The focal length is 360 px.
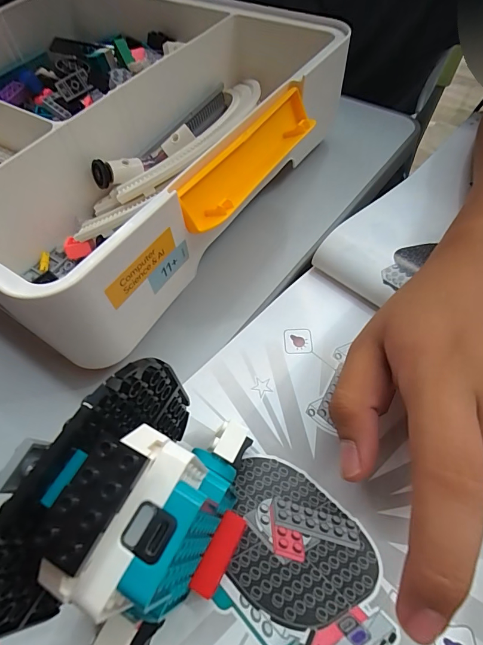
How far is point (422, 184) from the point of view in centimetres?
28.7

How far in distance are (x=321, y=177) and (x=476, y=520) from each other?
273 mm

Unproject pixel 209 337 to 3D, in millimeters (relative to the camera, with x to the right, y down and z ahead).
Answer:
(-20, 9, 227)

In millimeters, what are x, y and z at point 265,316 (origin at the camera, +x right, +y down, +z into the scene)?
(15, -4, 230)

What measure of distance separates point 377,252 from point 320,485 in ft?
0.459

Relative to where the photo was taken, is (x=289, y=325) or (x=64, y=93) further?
(x=64, y=93)

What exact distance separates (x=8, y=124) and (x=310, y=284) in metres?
0.280

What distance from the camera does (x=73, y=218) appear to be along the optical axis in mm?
260

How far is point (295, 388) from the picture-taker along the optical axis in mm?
203

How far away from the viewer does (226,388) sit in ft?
0.674

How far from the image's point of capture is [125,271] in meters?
0.172

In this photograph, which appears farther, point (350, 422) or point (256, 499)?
point (256, 499)

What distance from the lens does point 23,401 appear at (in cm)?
21.8

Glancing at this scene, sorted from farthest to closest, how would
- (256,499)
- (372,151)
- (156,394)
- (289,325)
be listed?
(372,151), (289,325), (256,499), (156,394)

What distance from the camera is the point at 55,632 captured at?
0.152 m

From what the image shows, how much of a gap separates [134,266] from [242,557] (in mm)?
143

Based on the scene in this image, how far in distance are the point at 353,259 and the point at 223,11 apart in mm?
262

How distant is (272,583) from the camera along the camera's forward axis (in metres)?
0.159

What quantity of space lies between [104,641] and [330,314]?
0.604ft

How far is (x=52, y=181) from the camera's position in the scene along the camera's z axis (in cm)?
24.1

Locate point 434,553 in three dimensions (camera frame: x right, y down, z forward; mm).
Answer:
(53, 64, 101)

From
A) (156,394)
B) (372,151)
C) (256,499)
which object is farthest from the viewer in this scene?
(372,151)

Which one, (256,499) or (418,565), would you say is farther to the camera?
(256,499)
